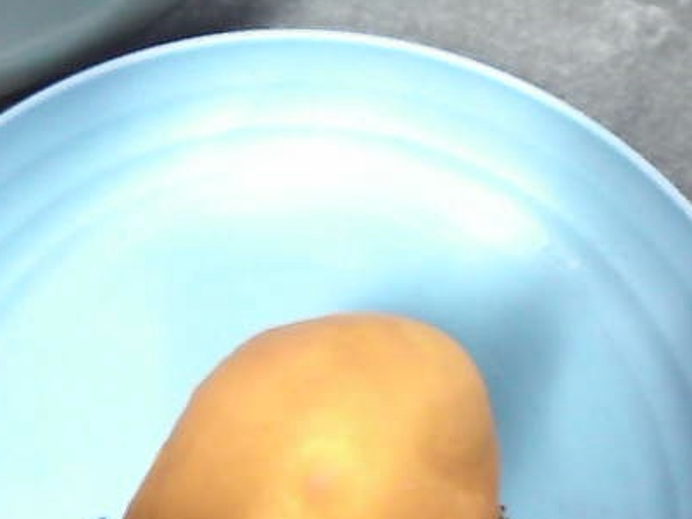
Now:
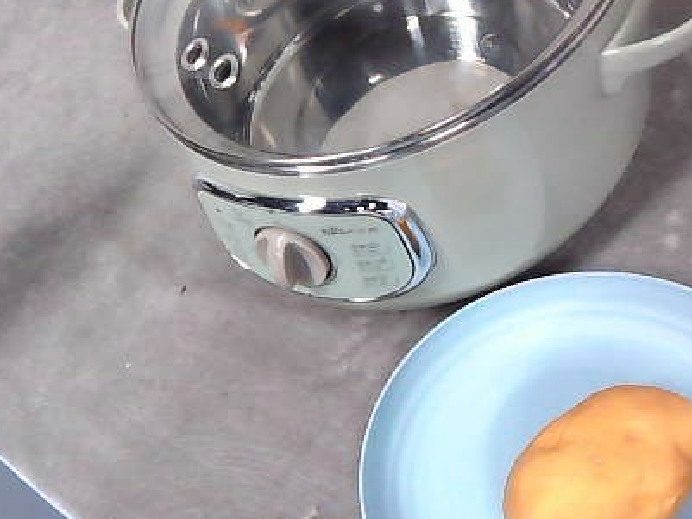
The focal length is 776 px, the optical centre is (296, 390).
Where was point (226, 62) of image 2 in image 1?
out of view
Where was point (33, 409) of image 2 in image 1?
out of view
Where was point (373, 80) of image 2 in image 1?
out of view
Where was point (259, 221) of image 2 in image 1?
out of view
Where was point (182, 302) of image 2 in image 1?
out of view
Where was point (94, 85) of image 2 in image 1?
out of view
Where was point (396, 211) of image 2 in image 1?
out of view
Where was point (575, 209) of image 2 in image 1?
out of view
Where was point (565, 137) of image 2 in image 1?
out of view
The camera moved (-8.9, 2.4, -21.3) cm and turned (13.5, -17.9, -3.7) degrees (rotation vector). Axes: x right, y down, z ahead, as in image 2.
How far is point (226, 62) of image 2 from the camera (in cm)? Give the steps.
Same point in image 1: out of view, so can't triangulate
Depth: about 43.2 cm
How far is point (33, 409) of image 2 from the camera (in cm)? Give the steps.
Same point in image 1: out of view, so can't triangulate
Depth: about 49.7 cm
